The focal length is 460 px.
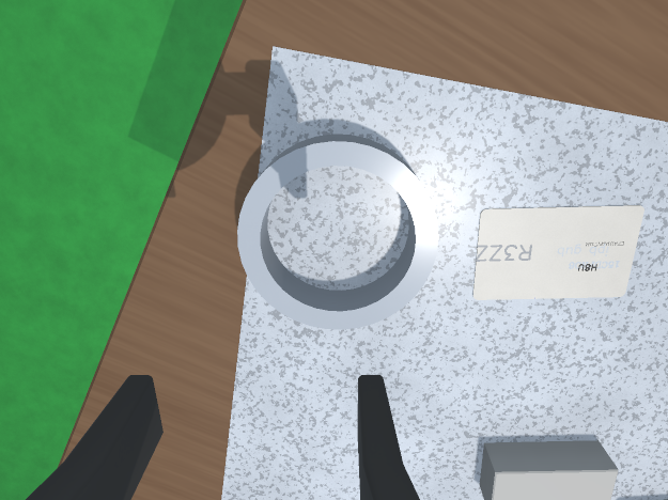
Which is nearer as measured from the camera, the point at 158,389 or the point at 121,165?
the point at 158,389

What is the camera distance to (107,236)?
1.14 metres

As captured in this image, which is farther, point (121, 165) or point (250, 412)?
point (121, 165)

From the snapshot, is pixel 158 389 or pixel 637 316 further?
pixel 158 389

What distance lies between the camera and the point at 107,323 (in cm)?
123.0

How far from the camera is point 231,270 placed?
0.843 feet

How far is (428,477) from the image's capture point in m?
0.31

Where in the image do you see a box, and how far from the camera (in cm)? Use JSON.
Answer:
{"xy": [546, 478], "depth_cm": 27.7}

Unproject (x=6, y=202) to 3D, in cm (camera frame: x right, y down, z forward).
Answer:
(-78.7, -11.5, 110.9)

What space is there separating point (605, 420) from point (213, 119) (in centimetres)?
29.9

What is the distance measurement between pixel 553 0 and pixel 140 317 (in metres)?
0.27

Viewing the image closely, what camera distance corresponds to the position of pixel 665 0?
20.4 cm

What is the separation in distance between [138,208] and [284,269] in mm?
973

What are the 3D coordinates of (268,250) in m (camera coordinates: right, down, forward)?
(-0.034, 0.000, 0.241)

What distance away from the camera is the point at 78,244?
1146 millimetres

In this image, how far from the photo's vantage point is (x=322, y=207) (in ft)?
0.79

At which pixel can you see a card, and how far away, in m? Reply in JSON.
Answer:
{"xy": [556, 252], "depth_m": 0.248}

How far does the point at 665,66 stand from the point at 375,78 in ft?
0.45

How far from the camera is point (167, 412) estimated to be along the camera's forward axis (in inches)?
11.62
